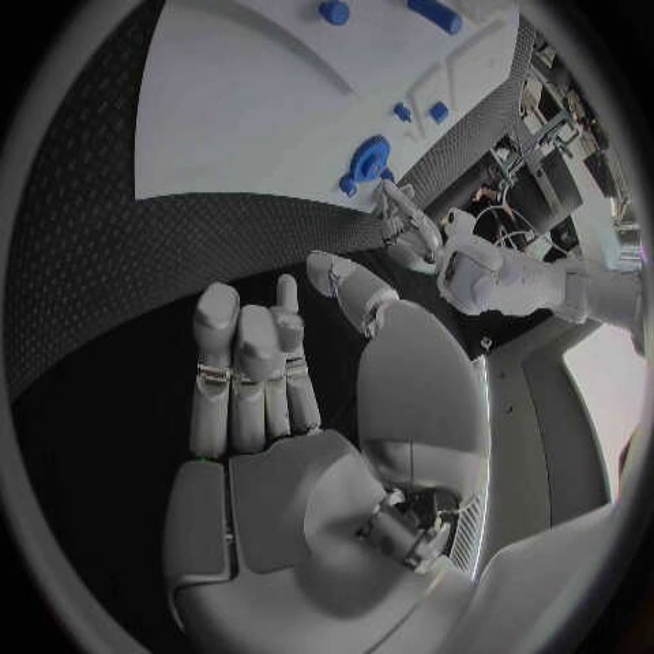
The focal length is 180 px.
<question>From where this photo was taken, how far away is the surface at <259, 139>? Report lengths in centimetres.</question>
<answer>It's 11.3 centimetres away.</answer>
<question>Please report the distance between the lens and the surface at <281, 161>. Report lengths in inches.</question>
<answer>About 5.7 inches from the camera.</answer>
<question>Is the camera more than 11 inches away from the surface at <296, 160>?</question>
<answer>Nope.</answer>
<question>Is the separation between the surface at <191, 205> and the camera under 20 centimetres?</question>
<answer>Yep.</answer>
